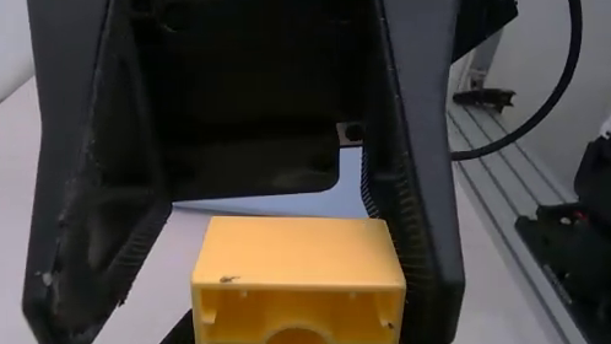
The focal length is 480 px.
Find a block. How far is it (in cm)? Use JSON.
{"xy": [299, 254], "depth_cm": 7.6}
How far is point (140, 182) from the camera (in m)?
0.12
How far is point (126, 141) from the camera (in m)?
0.11
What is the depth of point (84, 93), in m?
0.09
